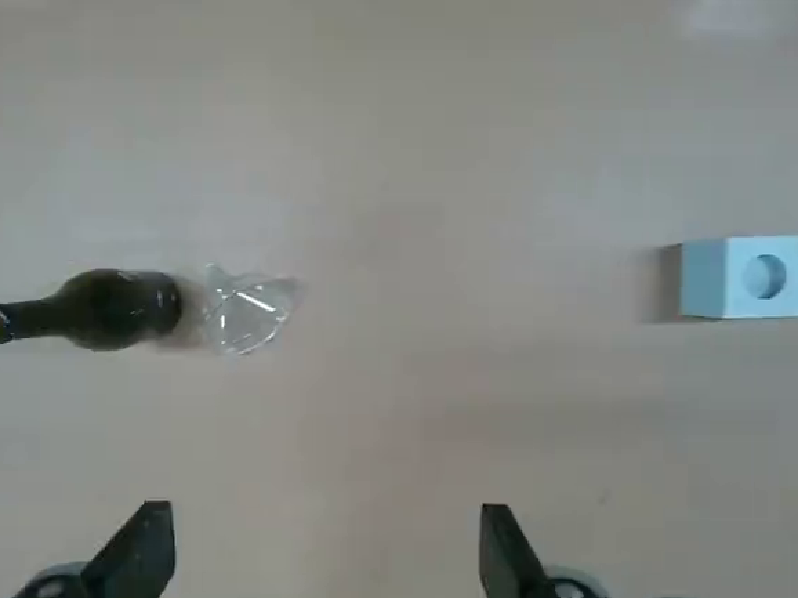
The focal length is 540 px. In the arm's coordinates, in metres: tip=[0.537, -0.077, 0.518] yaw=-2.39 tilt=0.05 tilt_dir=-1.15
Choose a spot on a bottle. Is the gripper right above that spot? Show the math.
Bottle: at (105, 310)
Where the gripper would land: (351, 348)
Error right in the image ≈ -0.232 m
Error up in the image ≈ 0.052 m
Image right, in the arm's axes = (cos(yaw), sin(yaw)) = (cos(-2.39), sin(-2.39)) = (-0.731, -0.683)
Image up, in the arm's axes = (-sin(yaw), cos(yaw)) = (0.683, -0.731)
Move = error right * image right + error up * image up = -0.232 * (-0.731, -0.683) + 0.052 * (0.683, -0.731) = (0.205, 0.120) m
Goal = tip + move = (0.537, -0.077) + (0.205, 0.120) = (0.742, 0.043) m
Distance to move = sqrt(0.205^2 + 0.120^2) = 0.238 m
Lined up (within 0.02 m)? 0.238 >= 0.02, so no
